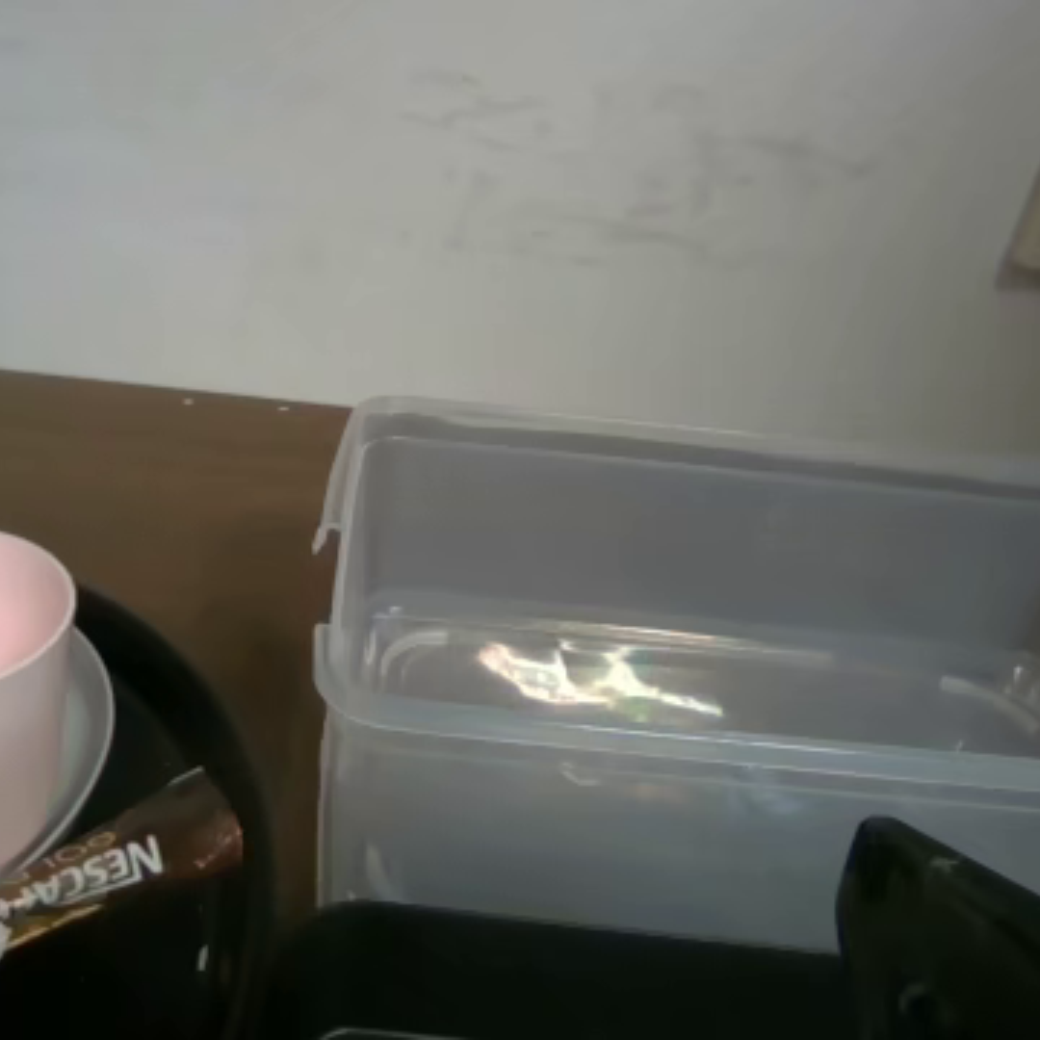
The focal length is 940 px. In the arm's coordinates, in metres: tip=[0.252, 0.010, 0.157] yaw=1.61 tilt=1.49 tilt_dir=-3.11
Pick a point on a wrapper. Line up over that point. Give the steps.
Wrapper: at (91, 871)
Spot straight below the gripper: below the image
Error right in the image ≈ -0.072 m
Error up in the image ≈ 0.116 m
Image right, in the arm's axes = (cos(yaw), sin(yaw)) = (cos(1.61), sin(1.61)) = (-0.039, 0.999)
Image up, in the arm's axes = (-sin(yaw), cos(yaw)) = (-0.999, -0.039)
Move = error right × image right + error up × image up = -0.072 × (-0.039, 0.999) + 0.116 × (-0.999, -0.039) = (-0.113, -0.076) m
Target = tip + move = (0.252, 0.010) + (-0.113, -0.076) = (0.139, -0.066) m
Distance to move = √((-0.113)² + (-0.076)²) = 0.136 m
Lined up before moving (within 0.02 m)? 0.136 ≥ 0.02, so no
